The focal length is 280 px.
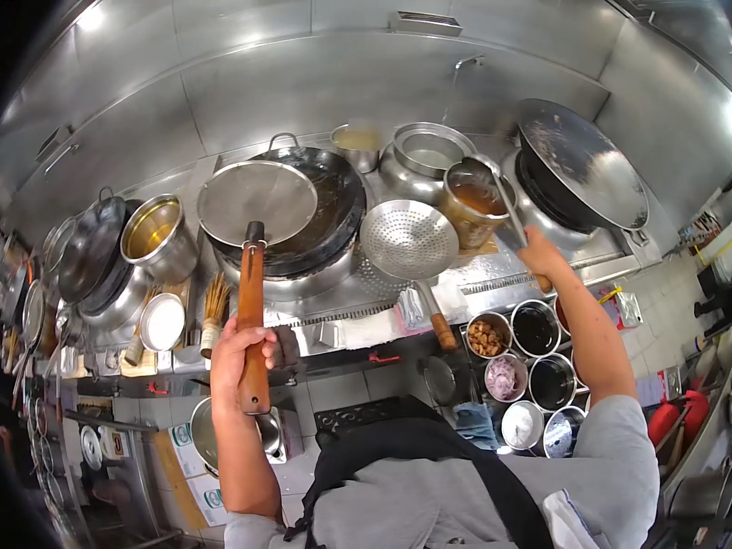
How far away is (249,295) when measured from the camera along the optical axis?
1.433ft

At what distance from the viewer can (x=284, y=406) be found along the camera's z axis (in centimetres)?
130.7

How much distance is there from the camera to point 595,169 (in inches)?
36.23

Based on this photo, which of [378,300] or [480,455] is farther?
[378,300]

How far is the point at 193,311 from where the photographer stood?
0.76 metres

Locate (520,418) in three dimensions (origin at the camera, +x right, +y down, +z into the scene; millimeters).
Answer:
(373, 361, 557)

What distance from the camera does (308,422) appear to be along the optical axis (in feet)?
4.17

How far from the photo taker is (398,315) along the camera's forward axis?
0.70 m

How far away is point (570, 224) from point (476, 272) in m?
0.48

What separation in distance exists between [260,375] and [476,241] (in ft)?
2.39

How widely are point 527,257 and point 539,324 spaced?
0.33 meters

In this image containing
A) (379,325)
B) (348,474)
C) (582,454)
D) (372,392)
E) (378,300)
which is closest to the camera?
(582,454)

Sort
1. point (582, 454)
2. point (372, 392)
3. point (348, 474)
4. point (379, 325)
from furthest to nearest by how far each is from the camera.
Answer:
point (372, 392) > point (379, 325) > point (348, 474) > point (582, 454)

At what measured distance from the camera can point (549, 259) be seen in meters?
0.40

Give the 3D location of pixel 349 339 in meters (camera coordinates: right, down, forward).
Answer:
(-0.044, 0.159, 0.686)

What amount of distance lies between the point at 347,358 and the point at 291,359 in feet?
2.09

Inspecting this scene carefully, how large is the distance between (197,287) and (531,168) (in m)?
1.29

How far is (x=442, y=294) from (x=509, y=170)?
0.72 metres

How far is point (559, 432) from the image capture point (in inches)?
20.01

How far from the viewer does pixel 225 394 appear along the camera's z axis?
0.32 metres

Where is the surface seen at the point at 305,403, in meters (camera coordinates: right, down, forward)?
(-0.330, 0.658, 1.331)

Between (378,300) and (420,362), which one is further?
(420,362)

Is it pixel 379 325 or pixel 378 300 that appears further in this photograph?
pixel 378 300
